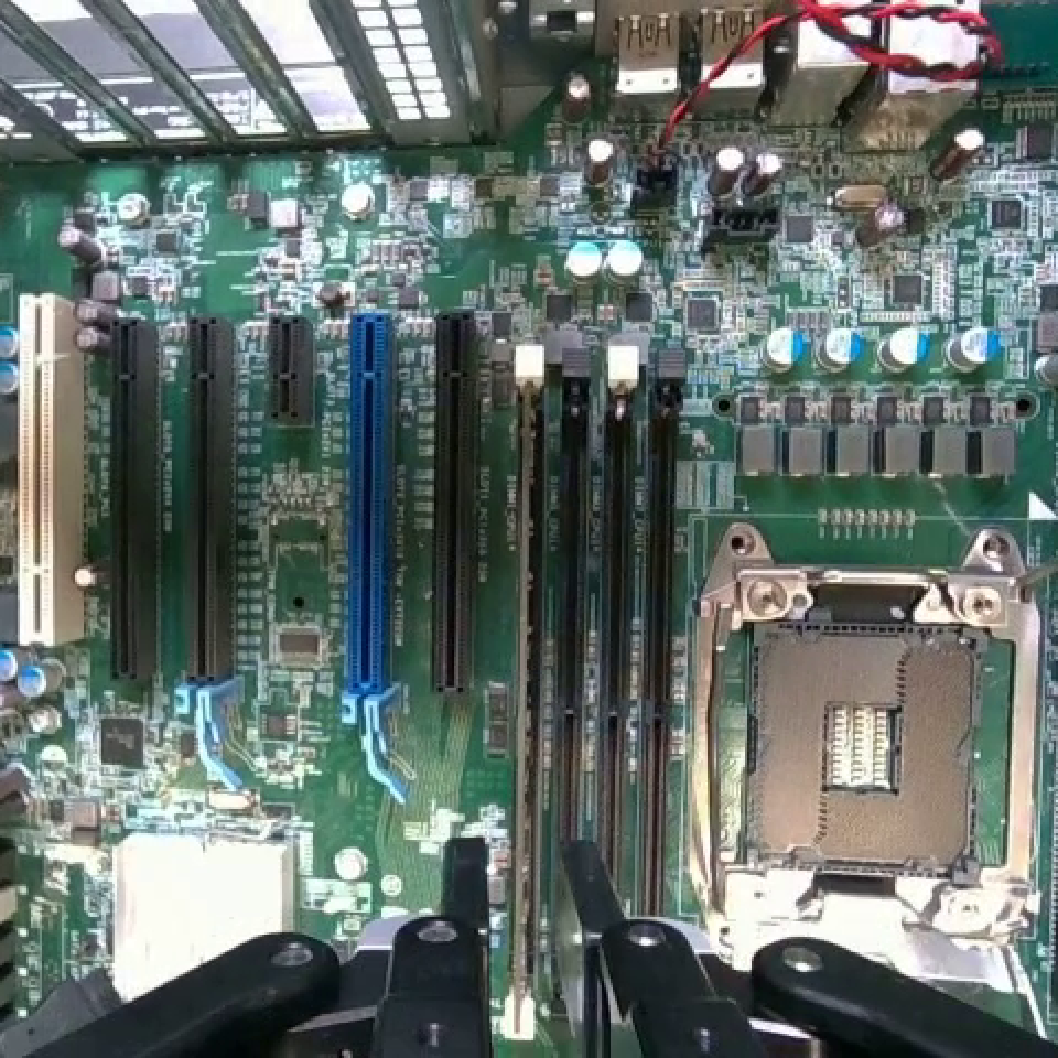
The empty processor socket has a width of 0.049 meters.
